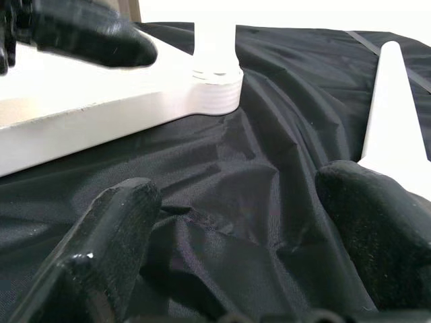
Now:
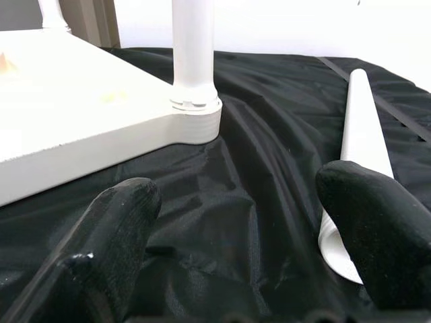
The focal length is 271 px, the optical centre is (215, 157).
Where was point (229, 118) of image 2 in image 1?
[250, 91]
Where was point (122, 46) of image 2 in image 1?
[143, 21]
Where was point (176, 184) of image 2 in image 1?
[195, 152]
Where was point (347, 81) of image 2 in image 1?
[378, 55]
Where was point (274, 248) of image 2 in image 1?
[293, 214]
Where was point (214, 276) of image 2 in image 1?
[231, 237]
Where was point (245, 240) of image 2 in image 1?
[263, 205]
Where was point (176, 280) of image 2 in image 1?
[193, 239]
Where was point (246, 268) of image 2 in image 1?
[263, 231]
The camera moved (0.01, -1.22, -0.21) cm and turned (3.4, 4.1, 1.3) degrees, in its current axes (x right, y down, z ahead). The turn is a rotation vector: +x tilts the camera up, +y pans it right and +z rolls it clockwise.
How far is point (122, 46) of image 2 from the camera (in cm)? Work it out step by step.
In image 1: (143, 21)
Lens distortion: small
Corrected for the turn = (143, 21) rotated by (-3.4, -4.1, -1.3) degrees = (121, 40)
Shift in y = 40 - 46 = -6 px, too small to triangulate
Estimated depth ≈ 55.8 cm
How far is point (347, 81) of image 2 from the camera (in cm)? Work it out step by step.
In image 1: (378, 55)
Lens distortion: small
Corrected for the turn = (378, 55) rotated by (-3.4, -4.1, -1.3) degrees = (348, 73)
Shift in y = 73 - 81 = -8 px, too small to triangulate
Estimated depth ≈ 44.3 cm
